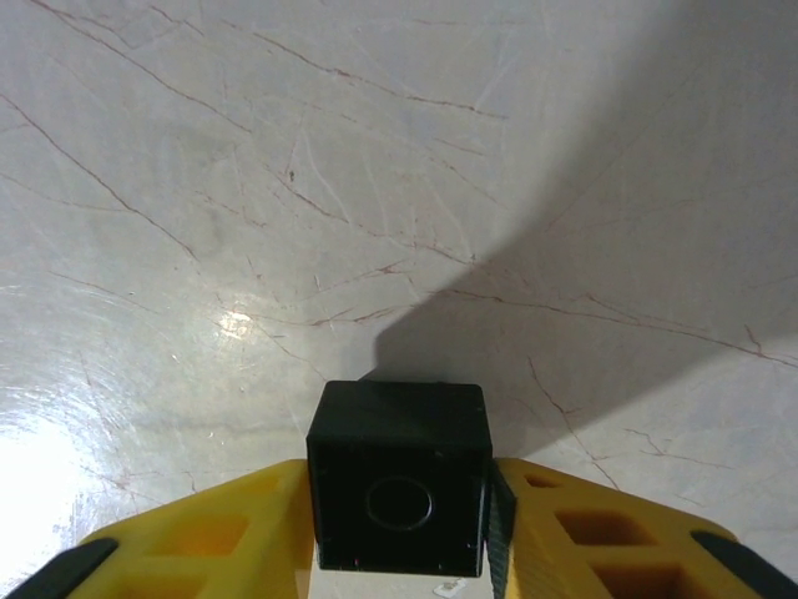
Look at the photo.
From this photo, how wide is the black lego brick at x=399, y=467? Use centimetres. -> Approximately 3.1 cm
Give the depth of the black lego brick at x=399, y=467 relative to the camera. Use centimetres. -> Approximately 8.3 cm
